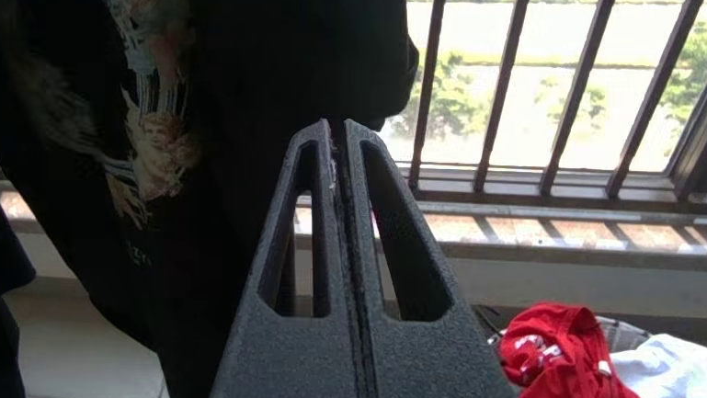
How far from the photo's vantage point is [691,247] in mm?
1274

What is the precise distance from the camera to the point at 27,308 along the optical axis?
135.7cm

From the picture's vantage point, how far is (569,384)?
83.1 cm

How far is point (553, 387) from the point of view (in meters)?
0.832
